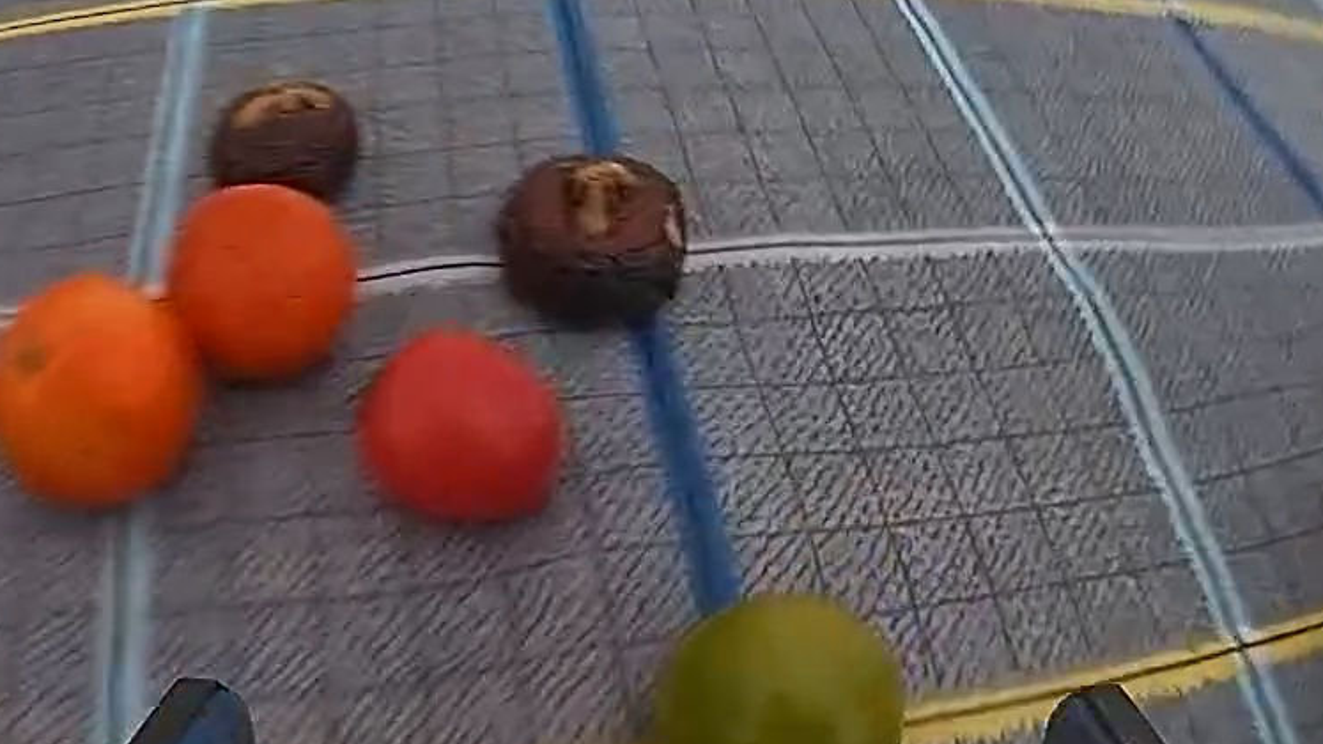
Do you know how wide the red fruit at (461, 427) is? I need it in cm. Roughly 3.5 cm.
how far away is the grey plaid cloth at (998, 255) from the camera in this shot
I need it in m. Roughly 0.244 m.
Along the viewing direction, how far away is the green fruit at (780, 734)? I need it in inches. Roughly 5.6 in.
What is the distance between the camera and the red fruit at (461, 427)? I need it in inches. Roughly 6.8 in.
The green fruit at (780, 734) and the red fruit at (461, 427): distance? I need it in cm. Roughly 7.0 cm.
